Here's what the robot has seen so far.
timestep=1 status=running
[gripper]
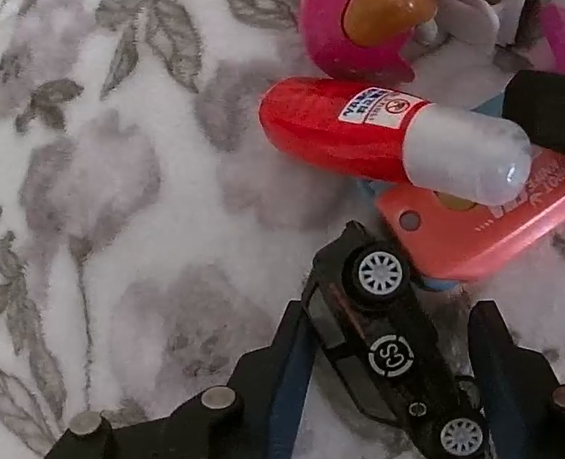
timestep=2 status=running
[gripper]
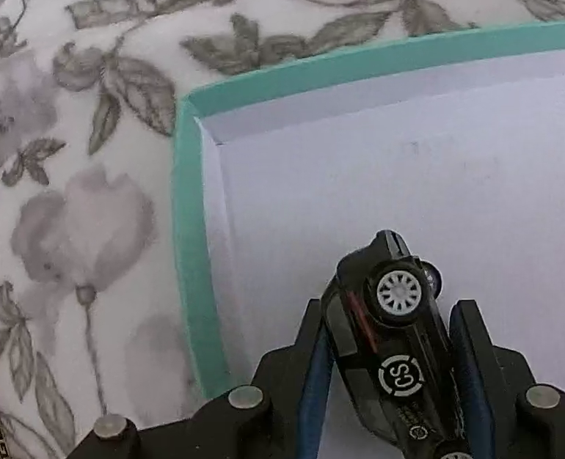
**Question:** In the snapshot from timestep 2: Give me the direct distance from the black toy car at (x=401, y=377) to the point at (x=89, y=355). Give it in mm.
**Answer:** Around 110 mm, point to point.

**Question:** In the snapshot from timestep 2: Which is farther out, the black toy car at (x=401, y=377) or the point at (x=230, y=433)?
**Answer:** The black toy car at (x=401, y=377) is further away.

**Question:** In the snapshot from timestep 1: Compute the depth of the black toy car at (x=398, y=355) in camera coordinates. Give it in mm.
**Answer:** It's 100 mm away.

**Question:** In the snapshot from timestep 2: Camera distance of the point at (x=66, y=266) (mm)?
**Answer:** 158 mm, roughly.

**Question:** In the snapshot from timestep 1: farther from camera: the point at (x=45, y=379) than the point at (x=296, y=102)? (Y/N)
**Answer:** Y

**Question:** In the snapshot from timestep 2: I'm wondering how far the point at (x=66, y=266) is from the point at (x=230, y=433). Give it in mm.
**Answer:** Best guess: 112 mm.

